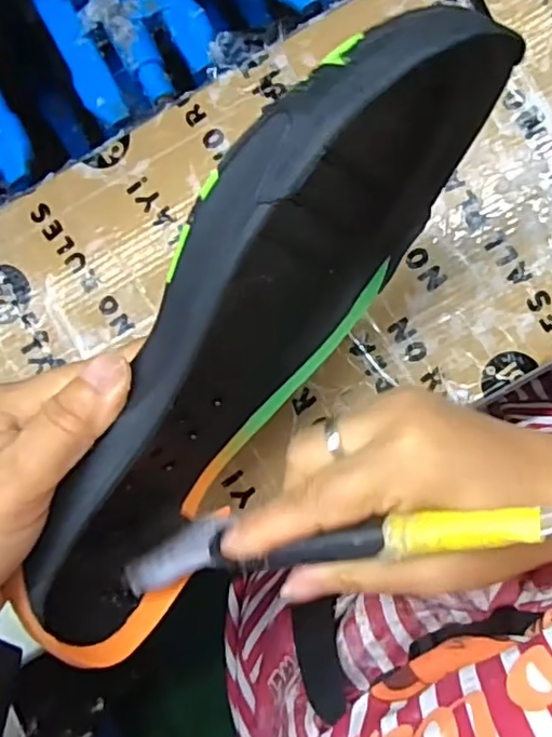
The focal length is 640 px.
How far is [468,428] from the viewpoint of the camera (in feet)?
0.690

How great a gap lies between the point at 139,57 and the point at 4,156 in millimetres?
112

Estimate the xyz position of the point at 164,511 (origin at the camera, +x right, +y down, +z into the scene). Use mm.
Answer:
(-44, 60, 288)

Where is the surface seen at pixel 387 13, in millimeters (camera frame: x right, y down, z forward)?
(66, -202, 346)

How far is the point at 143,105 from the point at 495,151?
0.228m

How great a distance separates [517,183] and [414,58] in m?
0.196

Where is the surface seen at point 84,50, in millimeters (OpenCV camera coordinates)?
(-121, -212, 432)

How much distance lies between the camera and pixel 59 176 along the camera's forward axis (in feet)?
1.276

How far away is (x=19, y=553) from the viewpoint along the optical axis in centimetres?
21.8

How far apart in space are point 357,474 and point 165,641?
1007 millimetres

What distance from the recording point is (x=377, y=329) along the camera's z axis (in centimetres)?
34.6

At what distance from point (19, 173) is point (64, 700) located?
14.28 inches

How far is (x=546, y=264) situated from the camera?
327 millimetres

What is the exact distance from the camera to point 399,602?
0.333 m

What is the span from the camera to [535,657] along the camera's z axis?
0.203 metres

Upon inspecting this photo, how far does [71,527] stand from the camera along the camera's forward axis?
22.4cm

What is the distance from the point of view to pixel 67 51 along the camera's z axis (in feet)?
1.430
